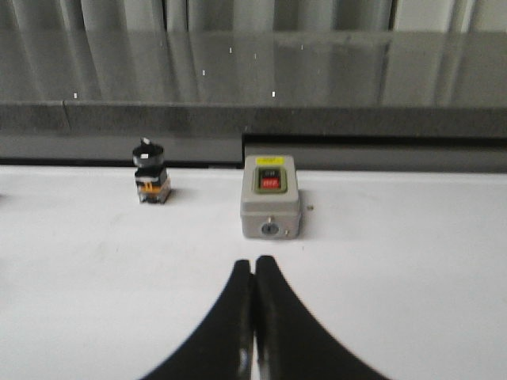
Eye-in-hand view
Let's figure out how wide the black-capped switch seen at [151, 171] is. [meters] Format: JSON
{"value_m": 0.034}
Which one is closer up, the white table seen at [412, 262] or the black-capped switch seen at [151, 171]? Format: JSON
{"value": "white table"}
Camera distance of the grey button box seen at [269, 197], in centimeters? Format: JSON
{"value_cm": 37.6}
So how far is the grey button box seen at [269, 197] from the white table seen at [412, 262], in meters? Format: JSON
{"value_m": 0.146}
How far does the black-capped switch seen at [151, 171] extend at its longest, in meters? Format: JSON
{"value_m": 0.075}
